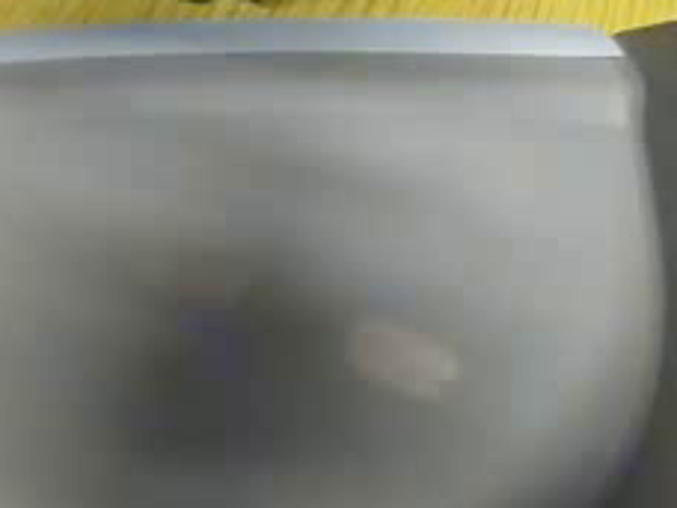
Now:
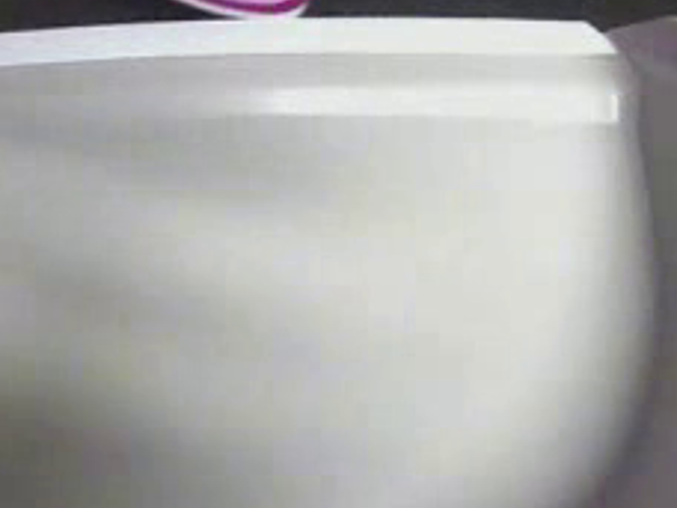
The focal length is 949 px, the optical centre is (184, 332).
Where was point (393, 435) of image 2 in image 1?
moved
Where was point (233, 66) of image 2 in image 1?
moved
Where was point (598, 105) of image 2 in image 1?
moved
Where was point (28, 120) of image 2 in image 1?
moved
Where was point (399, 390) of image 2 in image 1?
moved
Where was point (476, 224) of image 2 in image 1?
moved
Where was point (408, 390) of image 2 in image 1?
moved
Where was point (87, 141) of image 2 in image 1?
moved
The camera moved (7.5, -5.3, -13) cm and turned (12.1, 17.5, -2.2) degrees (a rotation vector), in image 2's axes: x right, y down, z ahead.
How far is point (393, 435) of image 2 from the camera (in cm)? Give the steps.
In image 1: it moved, so can't triangulate
Estimated depth ≈ 16.5 cm
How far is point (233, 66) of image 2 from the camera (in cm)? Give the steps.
In image 1: it moved, so can't triangulate
Estimated depth ≈ 17.3 cm
